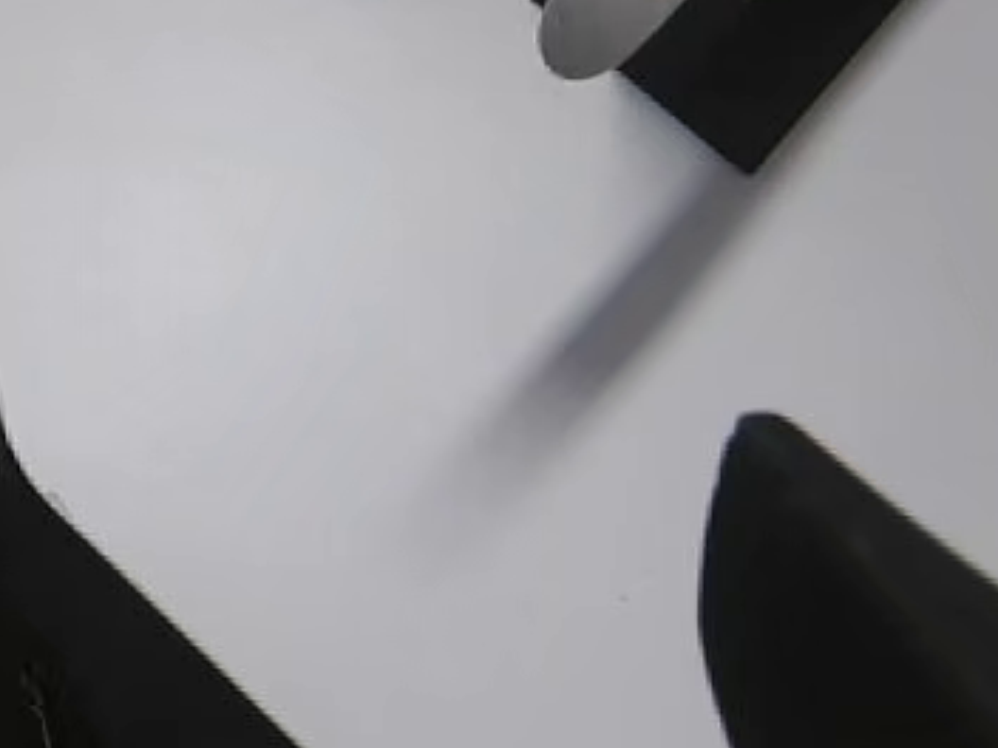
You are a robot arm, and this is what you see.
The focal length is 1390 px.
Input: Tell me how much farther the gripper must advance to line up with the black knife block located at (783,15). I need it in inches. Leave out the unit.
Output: 10.6
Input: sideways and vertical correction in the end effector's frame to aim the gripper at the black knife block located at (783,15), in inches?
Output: 4.6 right / 1.1 down
